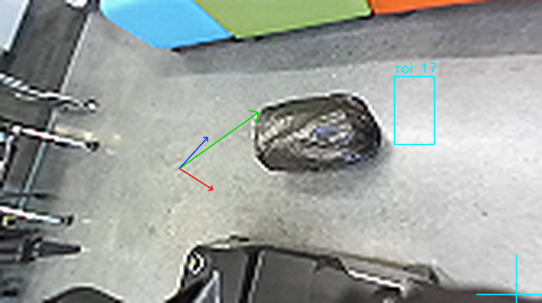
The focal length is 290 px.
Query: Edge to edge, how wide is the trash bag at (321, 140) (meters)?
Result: Approximately 0.20m
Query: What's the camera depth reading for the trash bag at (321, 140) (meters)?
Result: Approximately 0.79m
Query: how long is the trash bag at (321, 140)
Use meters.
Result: Approximately 0.34m
